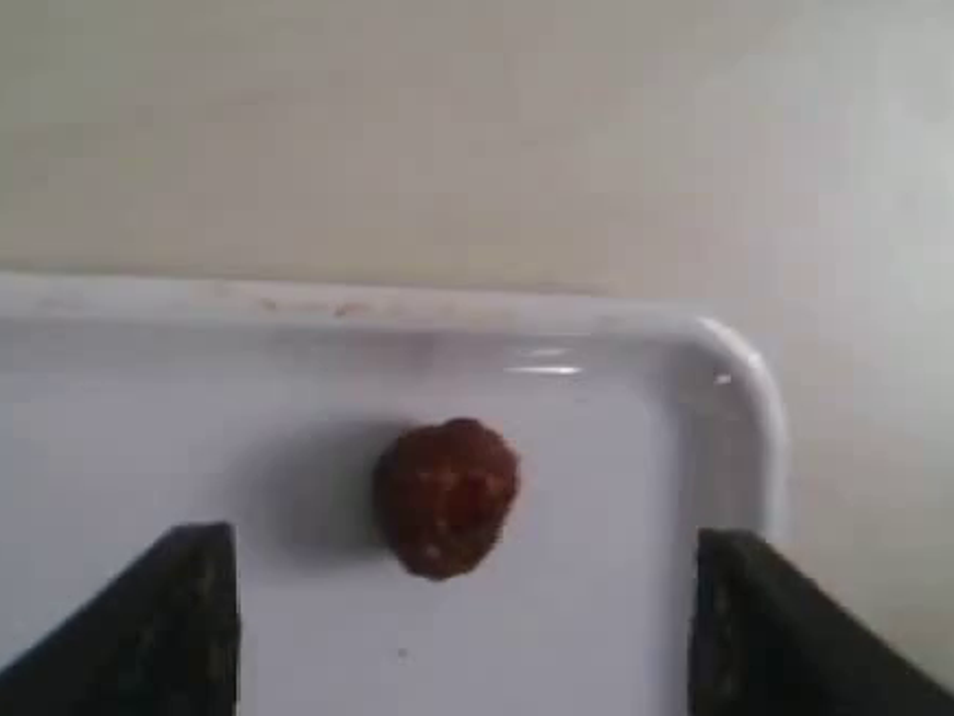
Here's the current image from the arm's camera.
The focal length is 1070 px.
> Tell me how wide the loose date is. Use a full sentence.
The true width of the loose date is 0.9 in.
